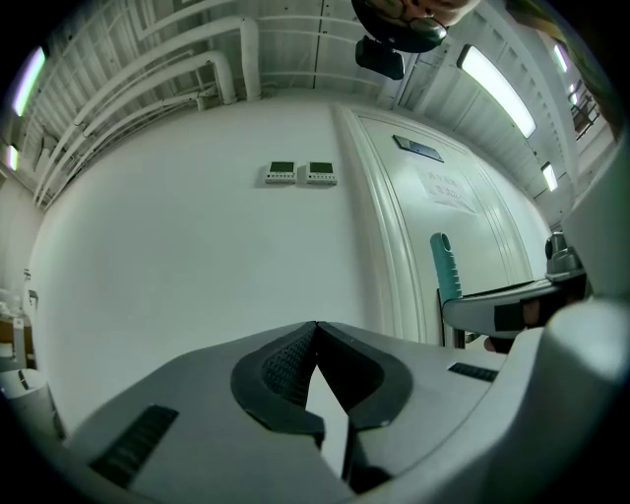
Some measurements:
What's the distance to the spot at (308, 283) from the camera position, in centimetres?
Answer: 29.0
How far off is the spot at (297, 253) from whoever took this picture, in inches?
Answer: 12.3
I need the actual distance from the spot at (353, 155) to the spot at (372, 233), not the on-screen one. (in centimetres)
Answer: 31.2
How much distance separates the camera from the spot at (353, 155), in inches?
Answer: 17.8
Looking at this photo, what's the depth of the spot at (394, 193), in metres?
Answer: 0.414
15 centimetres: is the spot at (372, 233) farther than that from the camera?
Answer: Yes.
